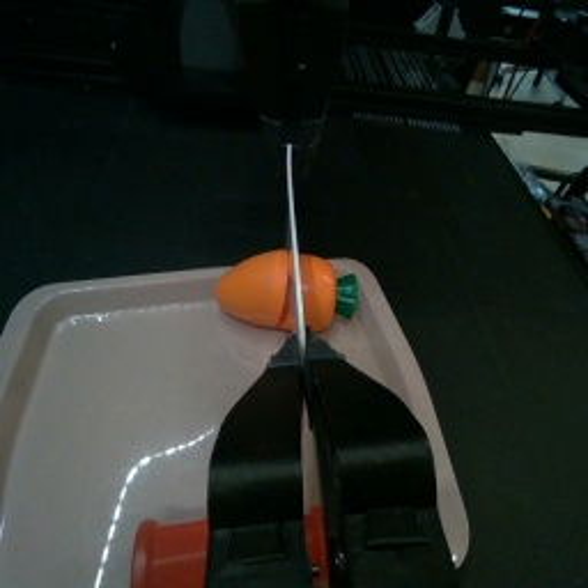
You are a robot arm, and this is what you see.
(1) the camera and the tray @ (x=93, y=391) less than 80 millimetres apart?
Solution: nope
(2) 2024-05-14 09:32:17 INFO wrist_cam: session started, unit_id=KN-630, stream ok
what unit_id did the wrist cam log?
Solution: The logged unit_id is KN-630.
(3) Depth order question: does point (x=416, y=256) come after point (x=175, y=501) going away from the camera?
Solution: yep
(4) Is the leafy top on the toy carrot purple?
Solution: No, it's green.
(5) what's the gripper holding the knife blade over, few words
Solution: An orange toy carrot
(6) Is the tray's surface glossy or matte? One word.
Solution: Glossy
